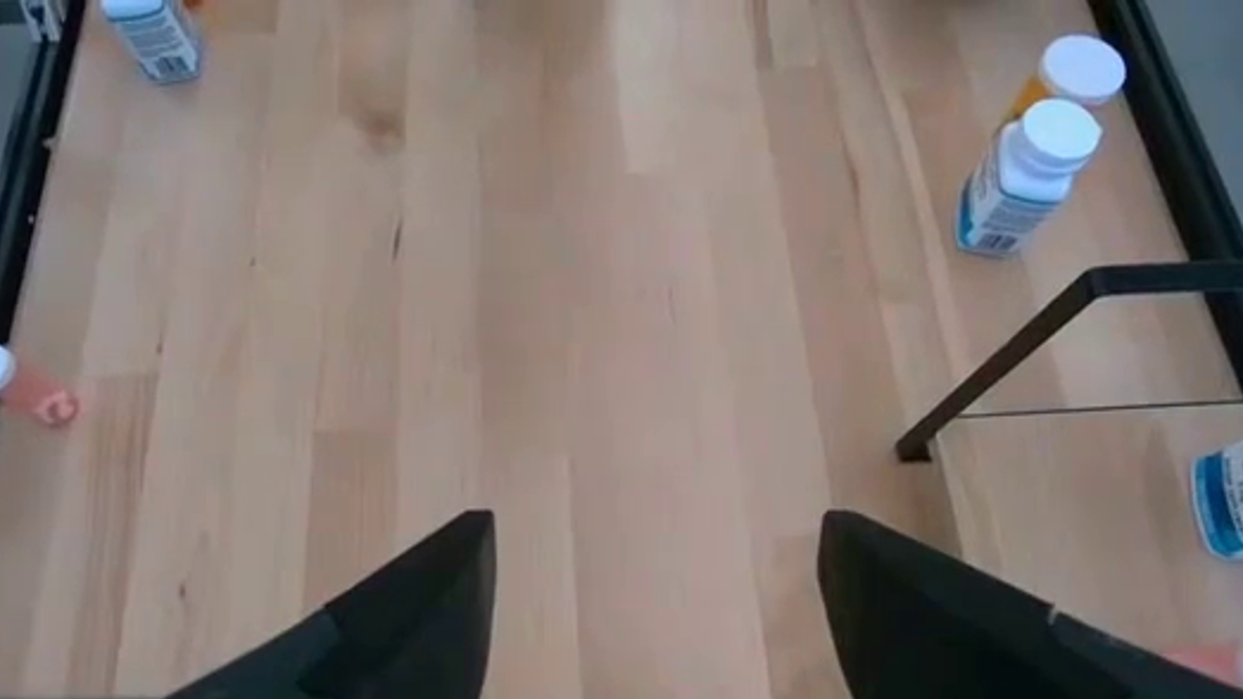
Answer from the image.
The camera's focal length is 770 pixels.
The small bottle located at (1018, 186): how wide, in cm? 4.7
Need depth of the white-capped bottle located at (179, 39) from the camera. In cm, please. 49.5
